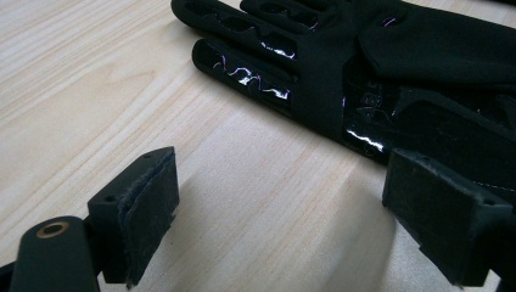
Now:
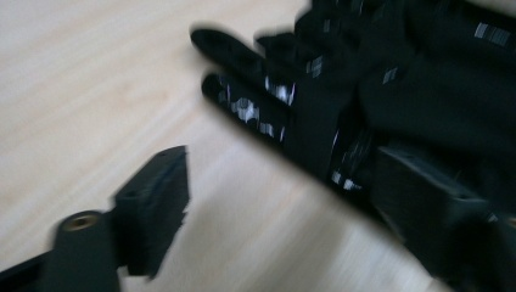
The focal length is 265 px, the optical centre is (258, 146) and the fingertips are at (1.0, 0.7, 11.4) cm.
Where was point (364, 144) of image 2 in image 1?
[375, 94]
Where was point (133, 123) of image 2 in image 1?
[120, 103]
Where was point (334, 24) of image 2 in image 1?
out of view
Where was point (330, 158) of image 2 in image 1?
[342, 117]
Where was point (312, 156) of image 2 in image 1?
[321, 115]
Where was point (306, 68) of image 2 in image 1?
[301, 27]
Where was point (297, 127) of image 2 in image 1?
[302, 89]
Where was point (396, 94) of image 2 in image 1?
[399, 40]
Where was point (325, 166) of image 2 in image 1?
[338, 125]
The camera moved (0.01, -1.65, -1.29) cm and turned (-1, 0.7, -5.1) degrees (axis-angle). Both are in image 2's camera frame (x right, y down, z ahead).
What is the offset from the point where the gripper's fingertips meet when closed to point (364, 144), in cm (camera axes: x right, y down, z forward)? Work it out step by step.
Match in image 1: (375, 94)
Lens distortion: small
Corrected for the turn = (375, 94) rotated by (1, -0.7, 5.1) degrees = (376, 100)
Shift in y = 100 - 144 = -44 px
Pixels from centre = 100 - 146 = -46 px
Depth = (focal length * move down - pixels from centre * move ahead) / shift = (265 * (-1.65) - (-46) * (-1.29)) / (-44) = (-437.25 - 59.34) / (-44) = -496.59 / (-44) = 11.3 cm
Right of the camera = (x - centre x) * depth / focal length = (364 - 258) * 11.3 / 265 = 4.5 cm
Down from the camera = (y - centre y) * depth / focal length = (144 - 146) * 11.3 / 265 = -0.1 cm
Offset = (right, down, depth) - fingertips = (4.5, -0.1, 11.3) - (1.0, 0.7, 11.4) = (3.5, -0.8, -0.1) cm
Between the fingers? maybe
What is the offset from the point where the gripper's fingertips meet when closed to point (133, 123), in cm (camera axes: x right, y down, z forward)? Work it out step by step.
Match in image 1: (120, 103)
Lens distortion: small
Corrected for the turn = (120, 103) rotated by (1, -0.7, 5.1) degrees = (120, 86)
Shift in y = 86 - 123 = -37 px
Pixels from centre = 86 - 146 = -60 px
Depth = (focal length * move down - pixels from centre * move ahead) / shift = (265 * (-1.65) - (-60) * (-1.29)) / (-37) = (-437.25 - 77.4) / (-37) = -514.65 / (-37) = 13.9 cm
Right of the camera = (x - centre x) * depth / focal length = (133 - 258) * 13.9 / 265 = -6.6 cm
Down from the camera = (y - centre y) * depth / focal length = (123 - 146) * 13.9 / 265 = -1.2 cm
Offset = (right, down, depth) - fingertips = (-6.6, -1.2, 13.9) - (1.0, 0.7, 11.4) = (-7.6, -1.9, 2.5) cm
Between the fingers? no
